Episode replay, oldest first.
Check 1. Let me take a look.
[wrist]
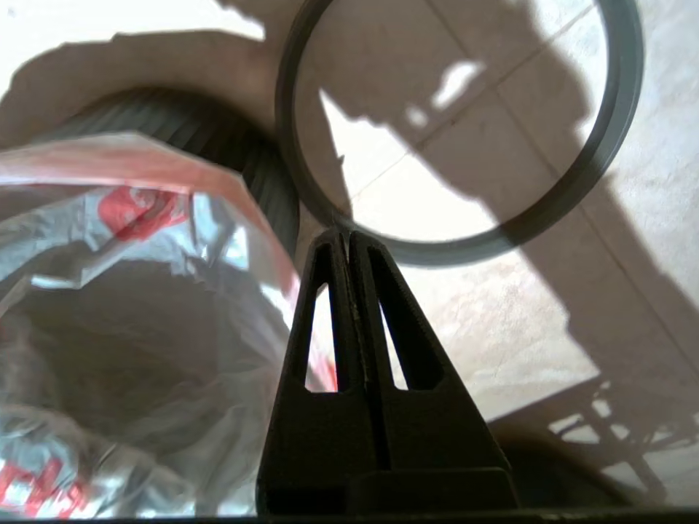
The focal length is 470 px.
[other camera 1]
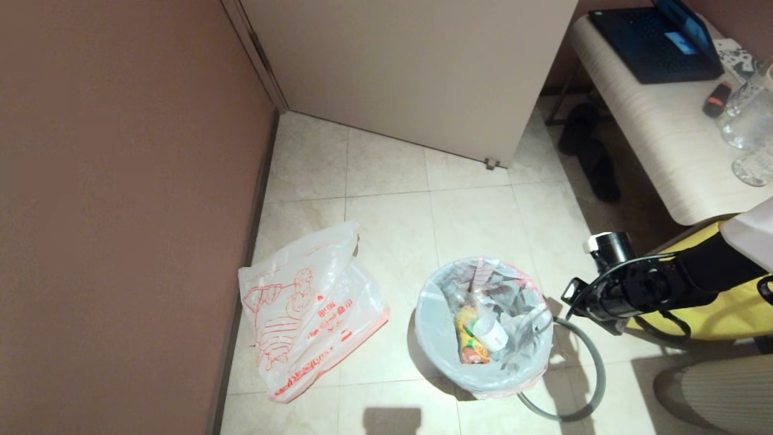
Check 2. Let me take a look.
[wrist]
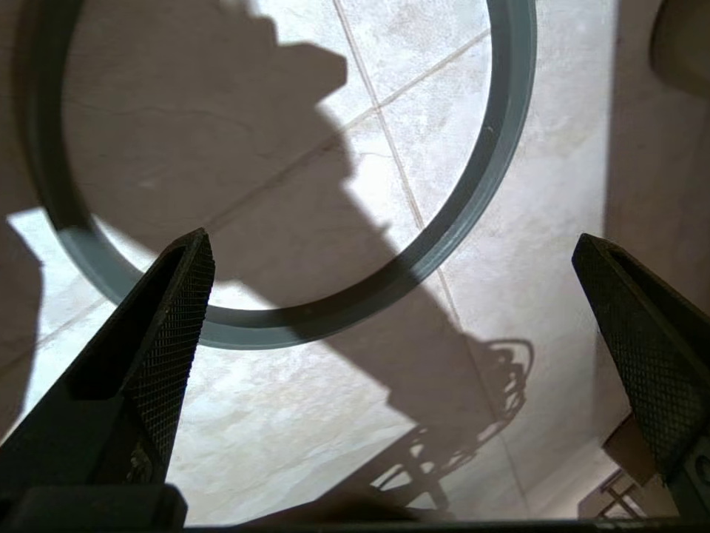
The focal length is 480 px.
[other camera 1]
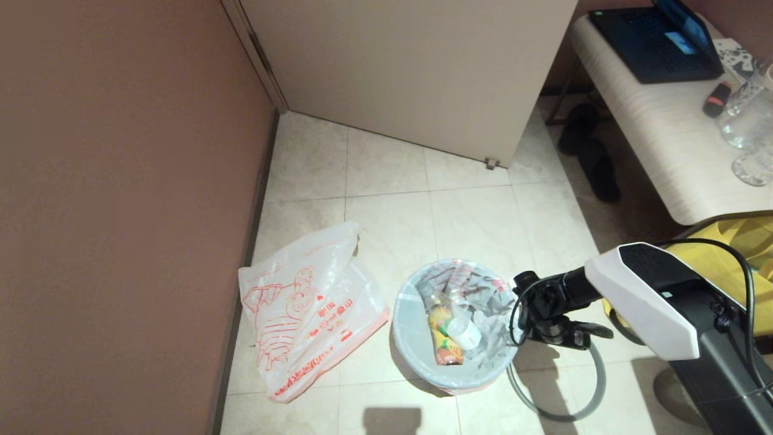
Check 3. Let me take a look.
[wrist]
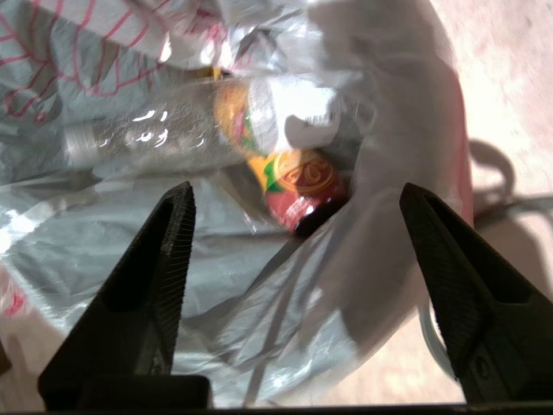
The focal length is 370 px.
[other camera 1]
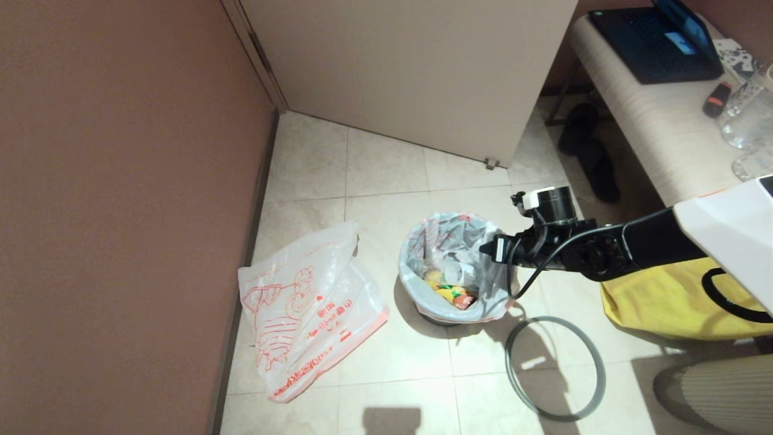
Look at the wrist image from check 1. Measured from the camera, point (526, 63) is 342 mm away.
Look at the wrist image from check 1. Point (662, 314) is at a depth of 489 mm.
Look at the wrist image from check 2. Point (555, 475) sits 981 mm from the camera.
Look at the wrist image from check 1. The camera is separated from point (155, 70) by 339 mm.
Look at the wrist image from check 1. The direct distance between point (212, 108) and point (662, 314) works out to 469 mm.
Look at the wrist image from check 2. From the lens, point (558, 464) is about 944 mm away.
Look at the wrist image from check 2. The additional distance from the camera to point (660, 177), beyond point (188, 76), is 258 mm.
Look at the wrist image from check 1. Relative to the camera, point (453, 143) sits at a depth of 376 mm.
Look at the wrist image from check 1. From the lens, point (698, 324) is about 498 mm away.
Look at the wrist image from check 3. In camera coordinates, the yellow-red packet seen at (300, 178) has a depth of 306 mm.
